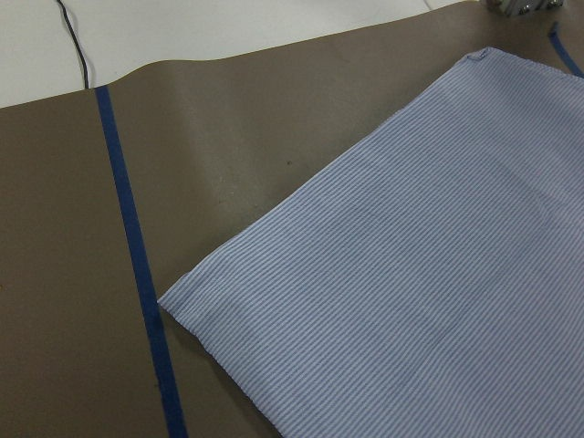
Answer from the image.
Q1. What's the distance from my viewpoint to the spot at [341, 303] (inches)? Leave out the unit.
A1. 10.7

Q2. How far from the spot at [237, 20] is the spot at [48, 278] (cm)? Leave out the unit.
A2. 39.5

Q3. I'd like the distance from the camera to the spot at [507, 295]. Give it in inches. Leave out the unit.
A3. 11.1

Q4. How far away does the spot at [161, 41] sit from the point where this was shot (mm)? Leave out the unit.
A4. 507

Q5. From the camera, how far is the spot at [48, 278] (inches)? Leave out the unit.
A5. 10.7

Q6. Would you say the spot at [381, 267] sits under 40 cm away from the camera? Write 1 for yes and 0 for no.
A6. 1

